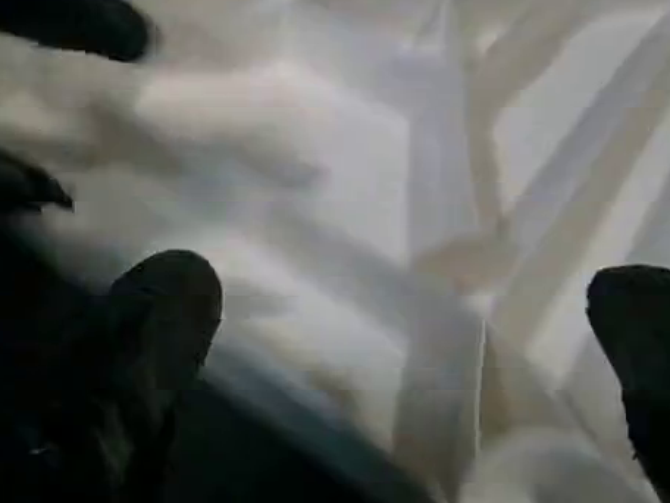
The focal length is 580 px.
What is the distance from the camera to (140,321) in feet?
0.253

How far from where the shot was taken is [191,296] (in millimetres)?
91

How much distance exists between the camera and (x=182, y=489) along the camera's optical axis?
0.204 m

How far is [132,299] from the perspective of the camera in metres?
0.082

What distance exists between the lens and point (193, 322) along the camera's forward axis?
91 mm

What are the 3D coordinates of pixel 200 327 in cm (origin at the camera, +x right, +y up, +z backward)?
(-2.1, -1.2, -9.4)

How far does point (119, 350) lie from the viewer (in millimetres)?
72

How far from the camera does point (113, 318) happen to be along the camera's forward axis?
7.8 cm

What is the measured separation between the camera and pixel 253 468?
8.25 inches

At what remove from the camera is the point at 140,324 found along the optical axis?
7.7 cm
